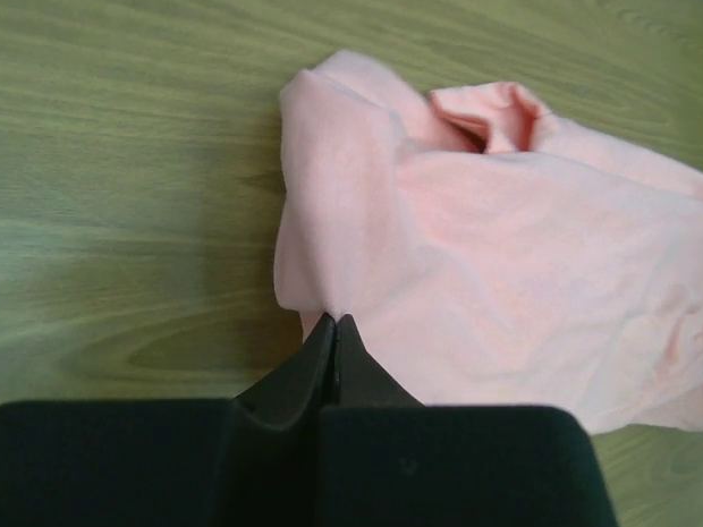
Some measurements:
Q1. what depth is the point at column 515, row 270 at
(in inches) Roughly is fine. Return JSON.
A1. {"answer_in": 9}

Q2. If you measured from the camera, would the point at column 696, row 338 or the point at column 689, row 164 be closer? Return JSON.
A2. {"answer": "point at column 696, row 338"}

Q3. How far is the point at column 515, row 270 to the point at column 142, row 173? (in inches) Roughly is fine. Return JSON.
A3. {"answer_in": 7}

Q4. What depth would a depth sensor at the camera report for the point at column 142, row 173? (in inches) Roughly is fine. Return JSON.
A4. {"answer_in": 7}

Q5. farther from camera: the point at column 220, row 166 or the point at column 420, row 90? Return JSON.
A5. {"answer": "point at column 420, row 90"}

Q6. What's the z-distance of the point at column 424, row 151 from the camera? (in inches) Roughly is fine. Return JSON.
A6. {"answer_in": 8}

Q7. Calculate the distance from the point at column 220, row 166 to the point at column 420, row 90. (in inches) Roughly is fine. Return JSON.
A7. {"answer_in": 5}

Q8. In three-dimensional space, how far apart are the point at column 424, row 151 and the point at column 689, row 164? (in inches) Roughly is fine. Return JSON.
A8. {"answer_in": 14}

